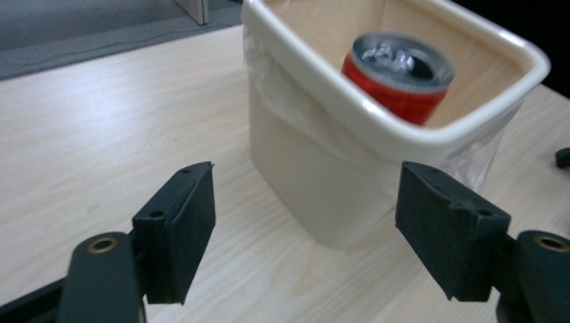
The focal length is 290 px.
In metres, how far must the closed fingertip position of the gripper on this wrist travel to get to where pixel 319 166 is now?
0.08

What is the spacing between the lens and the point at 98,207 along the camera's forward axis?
23.9 cm

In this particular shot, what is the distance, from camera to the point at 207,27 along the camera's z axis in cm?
158.5

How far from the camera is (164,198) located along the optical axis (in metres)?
0.07

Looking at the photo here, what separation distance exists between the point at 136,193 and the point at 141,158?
38 mm

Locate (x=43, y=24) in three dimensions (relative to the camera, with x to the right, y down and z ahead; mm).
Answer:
(-1182, -670, 1418)

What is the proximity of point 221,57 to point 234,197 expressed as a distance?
21.6 centimetres

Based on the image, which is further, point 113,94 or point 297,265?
point 113,94

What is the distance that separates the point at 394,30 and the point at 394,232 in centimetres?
18.1

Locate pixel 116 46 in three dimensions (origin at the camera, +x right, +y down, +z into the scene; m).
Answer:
(-0.814, -0.556, 1.395)

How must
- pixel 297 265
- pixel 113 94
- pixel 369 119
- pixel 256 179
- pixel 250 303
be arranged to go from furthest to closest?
pixel 113 94 > pixel 256 179 > pixel 297 265 > pixel 250 303 > pixel 369 119

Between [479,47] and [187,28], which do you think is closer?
[479,47]

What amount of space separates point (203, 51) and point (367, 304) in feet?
1.15

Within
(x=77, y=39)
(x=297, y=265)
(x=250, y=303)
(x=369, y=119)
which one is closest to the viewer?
(x=369, y=119)

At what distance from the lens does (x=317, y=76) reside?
0.14 meters

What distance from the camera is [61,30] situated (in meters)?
1.41

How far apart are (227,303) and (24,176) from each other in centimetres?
20.5

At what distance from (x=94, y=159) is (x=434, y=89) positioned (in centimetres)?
28.0

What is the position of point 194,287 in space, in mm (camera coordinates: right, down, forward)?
(-67, 92, 213)

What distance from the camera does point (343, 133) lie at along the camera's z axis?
0.494 ft

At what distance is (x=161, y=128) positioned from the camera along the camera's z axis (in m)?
0.30

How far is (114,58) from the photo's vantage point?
1.175 ft

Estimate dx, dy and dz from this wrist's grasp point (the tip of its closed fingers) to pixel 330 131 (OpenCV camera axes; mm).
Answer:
(15, -24, 45)

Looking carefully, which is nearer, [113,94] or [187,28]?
[113,94]

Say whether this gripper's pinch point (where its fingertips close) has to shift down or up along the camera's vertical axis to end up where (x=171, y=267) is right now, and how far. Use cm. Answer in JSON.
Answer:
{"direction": "down", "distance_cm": 1.7}

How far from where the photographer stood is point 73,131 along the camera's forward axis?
28.3 cm

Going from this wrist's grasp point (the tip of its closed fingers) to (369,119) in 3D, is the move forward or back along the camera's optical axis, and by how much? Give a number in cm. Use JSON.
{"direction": "forward", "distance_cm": 1.8}
